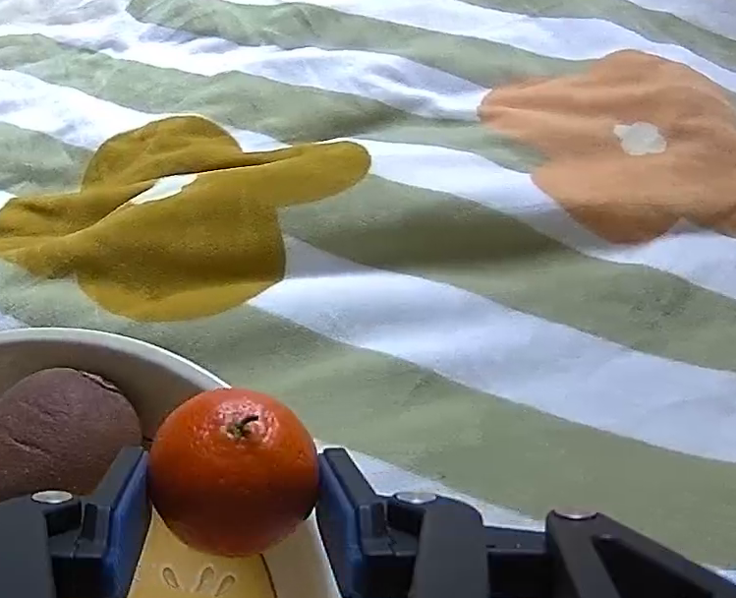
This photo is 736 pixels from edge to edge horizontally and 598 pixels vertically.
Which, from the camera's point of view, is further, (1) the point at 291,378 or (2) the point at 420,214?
(2) the point at 420,214

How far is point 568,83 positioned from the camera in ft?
2.174

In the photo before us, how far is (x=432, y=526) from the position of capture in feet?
0.306

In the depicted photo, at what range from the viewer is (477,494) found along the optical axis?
419 mm

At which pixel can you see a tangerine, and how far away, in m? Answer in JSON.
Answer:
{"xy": [235, 471], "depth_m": 0.126}

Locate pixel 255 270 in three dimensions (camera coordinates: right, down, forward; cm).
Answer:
(-7.8, -2.0, 51.1)

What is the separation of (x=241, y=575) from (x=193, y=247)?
0.346 meters

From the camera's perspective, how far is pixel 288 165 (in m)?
0.554

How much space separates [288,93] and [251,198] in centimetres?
16.8

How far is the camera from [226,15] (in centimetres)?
74.1

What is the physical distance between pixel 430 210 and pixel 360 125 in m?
0.146

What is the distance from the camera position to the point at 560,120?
0.621 metres

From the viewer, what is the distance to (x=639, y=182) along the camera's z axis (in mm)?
569

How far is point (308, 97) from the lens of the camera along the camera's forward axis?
65.0 cm

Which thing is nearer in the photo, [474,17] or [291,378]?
[291,378]

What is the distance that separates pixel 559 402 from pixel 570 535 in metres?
0.380

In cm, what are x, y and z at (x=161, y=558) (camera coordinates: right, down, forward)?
(-5.9, 7.8, 20.3)

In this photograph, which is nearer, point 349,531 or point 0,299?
point 349,531
